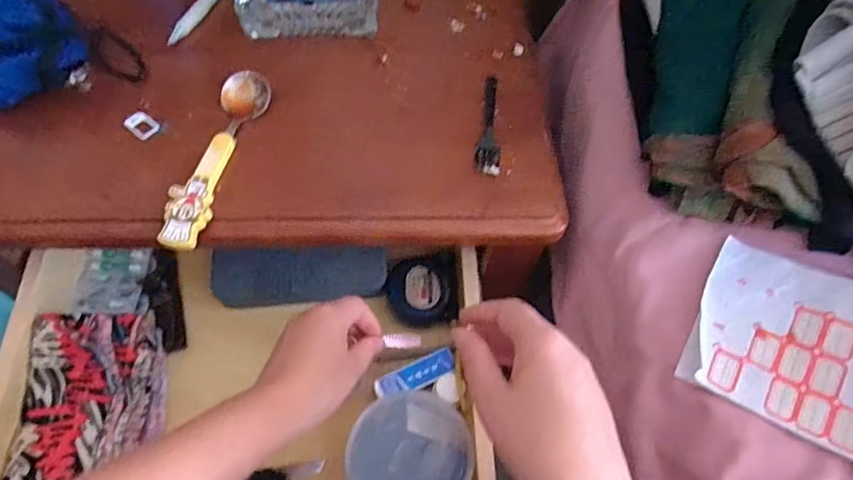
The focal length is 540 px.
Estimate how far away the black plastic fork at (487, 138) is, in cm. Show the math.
Edge pixels: (490, 75), (486, 175)
Physical span parallel to the image plane ~ 8.2 cm
Span in pixels = sqrt((490 - 486)**2 + (175 - 75)**2) = 100 px
Distance from the camera = focal length * physical span / span in pixels = 540 * 8.2 / 100 = 44.3 cm
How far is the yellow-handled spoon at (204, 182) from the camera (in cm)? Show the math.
Edge pixels: (257, 72), (167, 248)
Physical span parallel to the image plane ~ 14.8 cm
Span in pixels = sqrt((257 - 167)**2 + (248 - 72)**2) = 198 px
Distance from the camera = focal length * physical span / span in pixels = 540 * 14.8 / 198 = 40.4 cm
